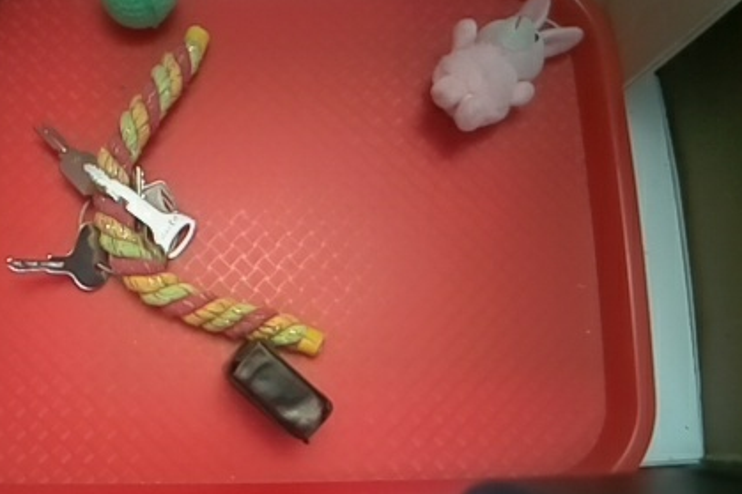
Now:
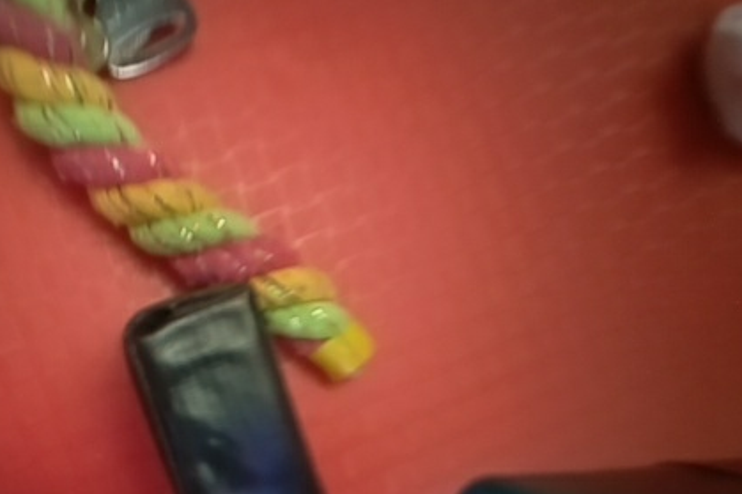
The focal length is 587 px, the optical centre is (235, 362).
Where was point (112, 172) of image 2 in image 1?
[188, 307]
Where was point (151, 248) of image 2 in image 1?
[214, 330]
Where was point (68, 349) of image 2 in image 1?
[200, 381]
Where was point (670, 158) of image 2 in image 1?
[444, 158]
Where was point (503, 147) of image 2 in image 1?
[352, 202]
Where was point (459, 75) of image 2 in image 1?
[316, 179]
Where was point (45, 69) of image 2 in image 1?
[149, 278]
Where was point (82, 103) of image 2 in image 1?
[167, 285]
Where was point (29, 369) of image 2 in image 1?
[188, 396]
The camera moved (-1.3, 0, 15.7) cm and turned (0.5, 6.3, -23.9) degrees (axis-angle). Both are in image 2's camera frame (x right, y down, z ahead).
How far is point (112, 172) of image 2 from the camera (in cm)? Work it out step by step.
In image 1: (188, 307)
Lens distortion: small
Corrected for the turn = (188, 307) rotated by (-0.5, -6.3, 23.9) degrees = (150, 283)
Shift in y = 283 - 172 = 111 px
Pixels from centre = 283 - 362 = -79 px
Depth = (focal length * move down - pixels from centre * move ahead) / shift = (587 * 0 - (-79) * 15.7) / 111 = (0 - (-1240.3)) / 111 = 1240.3 / 111 = 11.2 cm
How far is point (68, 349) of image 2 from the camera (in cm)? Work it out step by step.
In image 1: (200, 381)
Lens distortion: small
Corrected for the turn = (200, 381) rotated by (-0.5, -6.3, 23.9) degrees = (131, 357)
Shift in x = 131 - 68 = 63 px
Pixels from centre = 131 - 235 = -104 px
Depth = (focal length * move right - pixels from centre * move ahead) / shift = (587 * (-1.3) - (-104) * 15.7) / 63 = (-763.1 - (-1632.8)) / 63 = 869.7 / 63 = 13.8 cm
